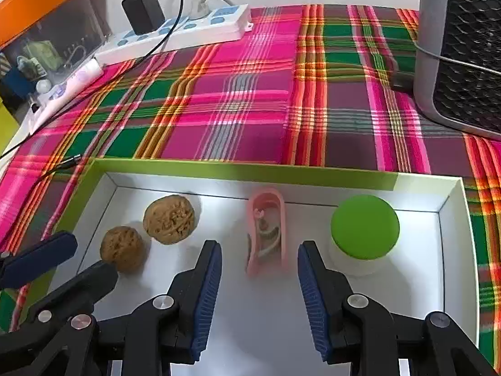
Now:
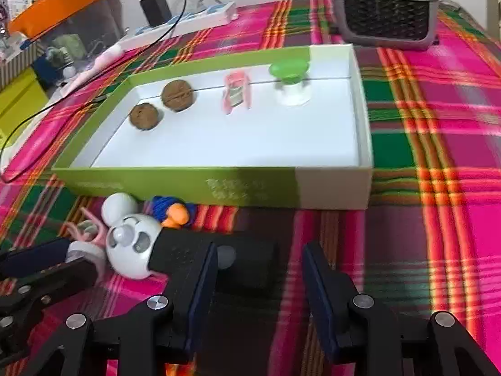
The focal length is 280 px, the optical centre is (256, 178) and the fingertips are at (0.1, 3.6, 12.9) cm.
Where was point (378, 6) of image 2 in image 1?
[488, 85]
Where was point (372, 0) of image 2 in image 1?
[483, 76]
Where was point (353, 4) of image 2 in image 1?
[454, 73]
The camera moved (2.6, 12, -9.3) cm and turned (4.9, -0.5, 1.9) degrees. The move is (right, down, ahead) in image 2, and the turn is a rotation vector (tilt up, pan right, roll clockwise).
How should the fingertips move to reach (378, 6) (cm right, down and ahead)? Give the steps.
Same point in image 1: (488, 85)
Lens distortion: too large to triangulate
Estimated depth: about 22.6 cm
Right of the camera: about 12.4 cm
Down from the camera: about -17.6 cm
From the fingertips = (right, down, depth) - fingertips = (12.4, -17.6, 22.6) - (0.1, 3.6, 12.9) = (12.3, -21.2, 9.7) cm
If I closed now, would that point be between the fingertips? no
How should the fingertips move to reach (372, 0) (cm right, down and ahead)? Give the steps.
Same point in image 1: (483, 76)
Lens distortion: too large to triangulate
Estimated depth: about 22.5 cm
Right of the camera: about 11.7 cm
Down from the camera: about -18.2 cm
From the fingertips = (right, down, depth) - fingertips = (11.7, -18.2, 22.5) - (0.1, 3.6, 12.9) = (11.6, -21.8, 9.6) cm
If I closed now, would that point be between the fingertips? no
